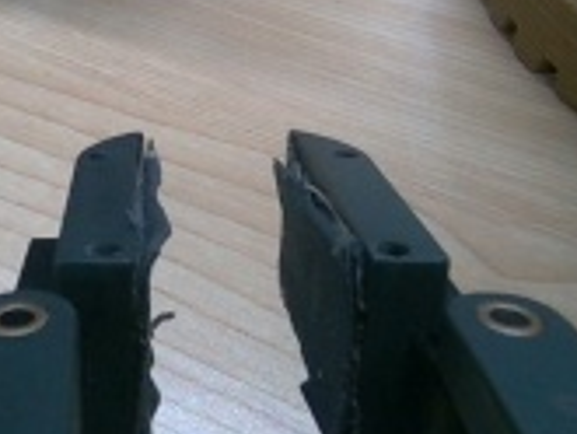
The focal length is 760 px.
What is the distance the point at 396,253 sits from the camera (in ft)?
0.258

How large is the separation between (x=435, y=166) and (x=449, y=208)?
0.53 inches

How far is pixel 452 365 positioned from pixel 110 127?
146 mm

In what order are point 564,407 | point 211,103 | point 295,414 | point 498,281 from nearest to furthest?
point 564,407, point 295,414, point 498,281, point 211,103

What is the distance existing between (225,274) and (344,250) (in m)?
0.097

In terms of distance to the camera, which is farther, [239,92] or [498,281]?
[239,92]

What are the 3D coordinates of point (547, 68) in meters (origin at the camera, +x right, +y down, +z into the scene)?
(0.070, -0.042, 0.223)

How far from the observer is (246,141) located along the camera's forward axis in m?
0.200

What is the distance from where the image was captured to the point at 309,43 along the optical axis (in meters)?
0.226

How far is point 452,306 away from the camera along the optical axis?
7.7 centimetres

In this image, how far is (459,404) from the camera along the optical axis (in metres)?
0.072

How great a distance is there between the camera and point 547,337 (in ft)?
0.239

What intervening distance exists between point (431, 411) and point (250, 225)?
0.107 meters

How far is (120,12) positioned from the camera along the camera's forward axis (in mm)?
232

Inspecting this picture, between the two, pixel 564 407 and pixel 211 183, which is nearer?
pixel 564 407

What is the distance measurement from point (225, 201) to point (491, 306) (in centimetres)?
11.6

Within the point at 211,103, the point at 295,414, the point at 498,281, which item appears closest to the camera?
the point at 295,414

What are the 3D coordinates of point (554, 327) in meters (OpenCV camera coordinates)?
(0.023, 0.010, 0.075)

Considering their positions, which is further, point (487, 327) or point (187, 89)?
point (187, 89)

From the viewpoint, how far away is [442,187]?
0.195 m

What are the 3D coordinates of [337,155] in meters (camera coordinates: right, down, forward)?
(0.006, -0.008, 0.098)

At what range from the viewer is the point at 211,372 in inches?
6.25

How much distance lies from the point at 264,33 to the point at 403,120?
5.2 cm
